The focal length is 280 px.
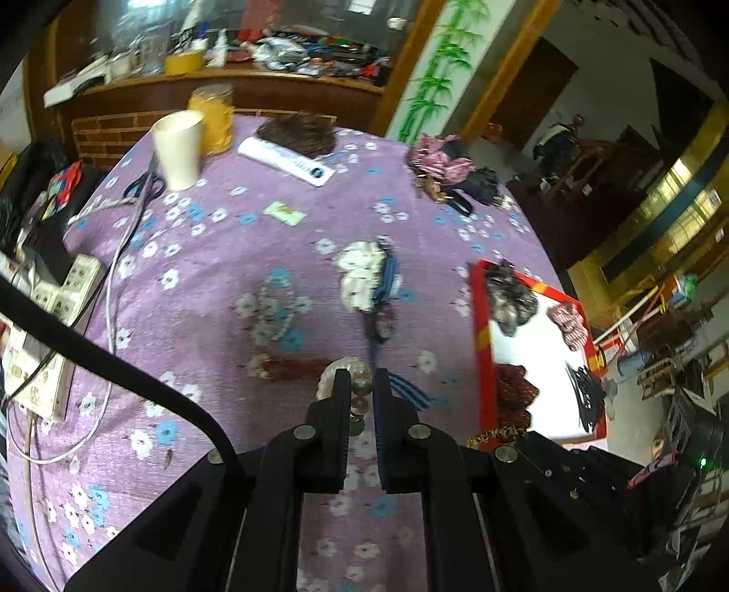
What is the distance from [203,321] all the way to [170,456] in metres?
0.138

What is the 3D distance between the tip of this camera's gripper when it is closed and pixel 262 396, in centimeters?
14.5

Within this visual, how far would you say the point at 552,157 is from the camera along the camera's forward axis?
1.943 m

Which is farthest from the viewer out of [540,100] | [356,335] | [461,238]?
[540,100]

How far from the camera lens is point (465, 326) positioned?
0.349 metres

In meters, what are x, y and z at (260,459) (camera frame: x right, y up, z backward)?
(-0.029, -0.043, -0.067)

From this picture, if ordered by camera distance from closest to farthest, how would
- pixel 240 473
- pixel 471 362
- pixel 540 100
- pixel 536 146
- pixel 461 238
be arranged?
pixel 240 473 < pixel 471 362 < pixel 461 238 < pixel 536 146 < pixel 540 100

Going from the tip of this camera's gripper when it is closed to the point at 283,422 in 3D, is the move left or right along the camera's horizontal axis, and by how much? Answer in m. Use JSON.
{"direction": "left", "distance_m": 0.070}

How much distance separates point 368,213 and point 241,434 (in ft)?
1.101

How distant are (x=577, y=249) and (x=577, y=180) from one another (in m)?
1.155

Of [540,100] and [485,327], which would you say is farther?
[540,100]

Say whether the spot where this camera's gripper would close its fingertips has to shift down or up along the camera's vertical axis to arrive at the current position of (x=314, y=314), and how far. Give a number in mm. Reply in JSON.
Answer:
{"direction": "up", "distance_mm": 24}

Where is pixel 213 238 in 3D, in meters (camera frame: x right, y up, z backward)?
(-0.180, 0.081, -0.298)

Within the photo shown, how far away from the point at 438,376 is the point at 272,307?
0.197 m

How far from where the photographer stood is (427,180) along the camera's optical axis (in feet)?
1.582

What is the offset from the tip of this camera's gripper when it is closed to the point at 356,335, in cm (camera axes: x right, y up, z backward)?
(-0.7, 0.2, -16.5)

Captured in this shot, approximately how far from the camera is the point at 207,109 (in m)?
0.297

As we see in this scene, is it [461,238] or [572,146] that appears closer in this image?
[461,238]

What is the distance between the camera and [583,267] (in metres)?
1.535

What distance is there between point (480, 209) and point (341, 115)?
1.442ft

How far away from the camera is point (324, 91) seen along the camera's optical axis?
548 millimetres

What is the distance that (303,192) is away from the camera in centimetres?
38.4

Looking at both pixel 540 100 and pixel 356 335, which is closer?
pixel 356 335

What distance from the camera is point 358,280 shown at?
299 mm

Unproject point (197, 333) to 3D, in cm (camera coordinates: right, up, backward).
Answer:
(-16.2, -2.8, -24.0)

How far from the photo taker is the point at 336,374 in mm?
115

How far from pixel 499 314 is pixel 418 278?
0.392 ft
